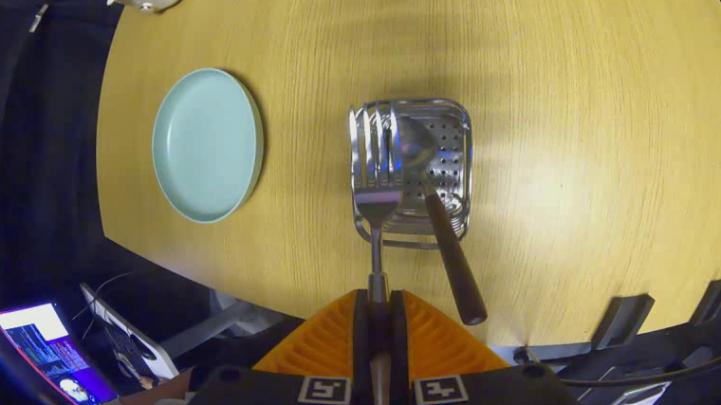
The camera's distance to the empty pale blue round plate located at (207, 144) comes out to 0.368 m.
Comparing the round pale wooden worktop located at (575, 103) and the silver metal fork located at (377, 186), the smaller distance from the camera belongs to the silver metal fork.
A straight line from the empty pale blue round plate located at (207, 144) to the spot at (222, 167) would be 0.044 m long.
